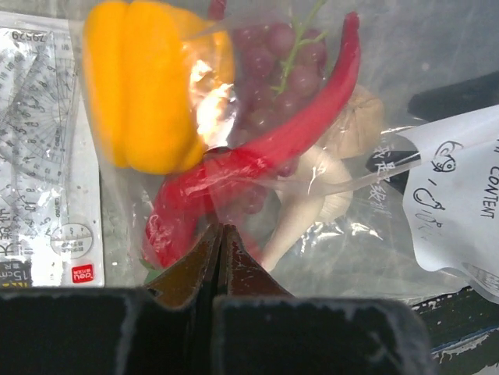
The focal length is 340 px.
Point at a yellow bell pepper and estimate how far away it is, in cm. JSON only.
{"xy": [157, 68], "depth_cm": 13.8}
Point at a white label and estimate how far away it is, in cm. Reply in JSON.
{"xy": [488, 183], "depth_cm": 16.3}
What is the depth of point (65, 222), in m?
0.217
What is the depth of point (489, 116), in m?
0.162
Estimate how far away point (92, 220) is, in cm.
22.3
